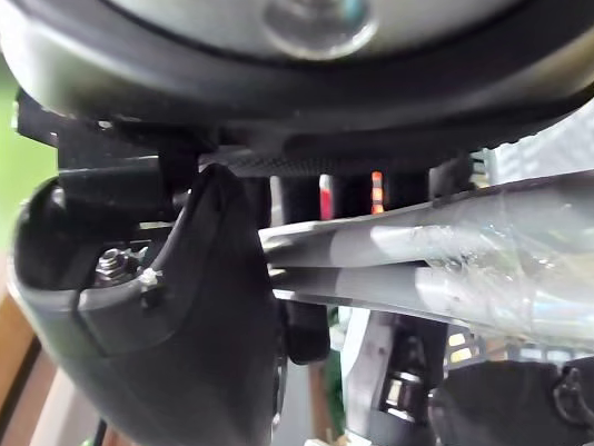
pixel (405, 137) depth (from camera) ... 61 millimeters.
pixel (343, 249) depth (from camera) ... 84 millimeters.
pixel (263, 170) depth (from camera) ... 74 millimeters.
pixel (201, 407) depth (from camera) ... 67 millimeters.
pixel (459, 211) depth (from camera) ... 68 millimeters.
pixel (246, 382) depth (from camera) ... 74 millimeters.
